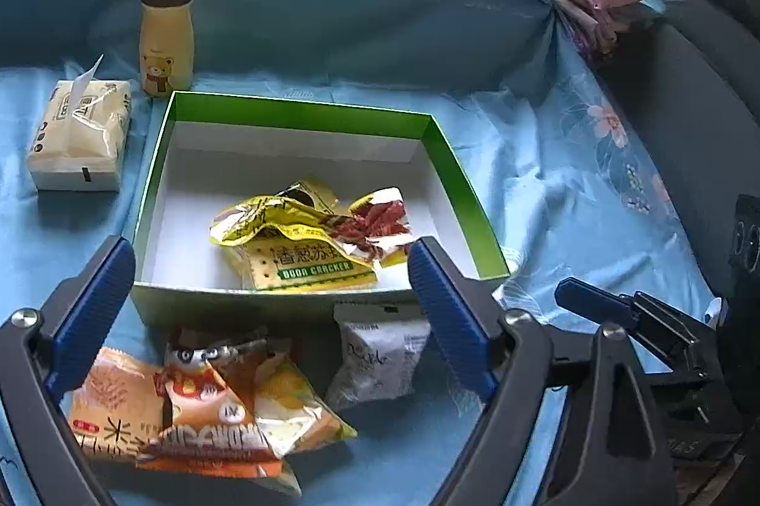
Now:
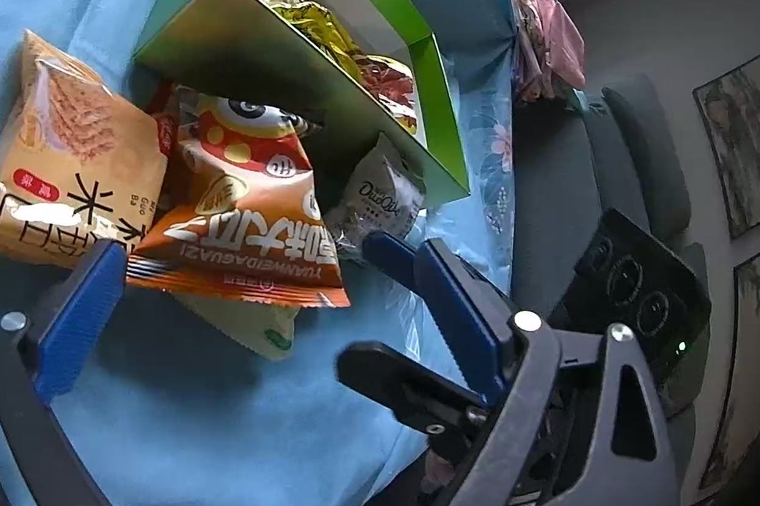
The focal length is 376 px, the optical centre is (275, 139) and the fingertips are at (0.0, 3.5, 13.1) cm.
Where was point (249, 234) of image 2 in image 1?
[186, 437]
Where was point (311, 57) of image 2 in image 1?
[219, 298]
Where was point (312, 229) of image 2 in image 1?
[231, 428]
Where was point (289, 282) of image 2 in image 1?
[233, 461]
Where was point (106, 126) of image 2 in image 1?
[122, 389]
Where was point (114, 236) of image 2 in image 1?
[131, 447]
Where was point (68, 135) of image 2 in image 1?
[101, 398]
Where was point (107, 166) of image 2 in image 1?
[125, 410]
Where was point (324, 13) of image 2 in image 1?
[282, 204]
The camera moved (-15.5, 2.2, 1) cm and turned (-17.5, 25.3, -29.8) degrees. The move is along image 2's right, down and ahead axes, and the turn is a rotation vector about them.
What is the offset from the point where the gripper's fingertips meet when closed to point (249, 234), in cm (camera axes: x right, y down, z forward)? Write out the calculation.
Match in image 1: (186, 437)
Lens distortion: too large to triangulate
Depth ≈ 11.7 cm
Right of the camera = (x − centre x) × depth ÷ focal length = (249 − 275) × 11.7 ÷ 376 = -0.8 cm
Down from the camera = (y − centre y) × depth ÷ focal length = (234 − 139) × 11.7 ÷ 376 = 3.0 cm
Offset = (right, down, depth) − fingertips = (-0.8, 3.0, 11.7) − (0.0, 3.5, 13.1) = (-0.8, -0.5, -1.4) cm
Between the fingers? yes
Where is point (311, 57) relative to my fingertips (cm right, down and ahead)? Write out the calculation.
Match in image 1: (219, 298)
Lens distortion: small
With the camera's turn undone = (219, 298) rotated by (17.5, -25.3, 29.8) degrees = (-17, 96)
Disparity in x = -17 − 311 = -328 px
Pixels from centre = -17 − 275 = -292 px
Depth = (focal length × move right − pixels from centre × move ahead) ÷ disparity = (376 × (-15.5) − (-292) × 1) ÷ (-328) = (-5828 − (-292)) ÷ (-328) = -5536 ÷ (-328) = 16.9 cm
Right of the camera = (x − centre x) × depth ÷ focal length = (311 − 275) × 16.9 ÷ 376 = 1.6 cm
Down from the camera = (y − centre y) × depth ÷ focal length = (57 − 139) × 16.9 ÷ 376 = -3.7 cm
Offset = (right, down, depth) − fingertips = (1.6, -3.7, 16.9) − (0.0, 3.5, 13.1) = (1.6, -7.2, 3.8) cm
Between the fingers? no
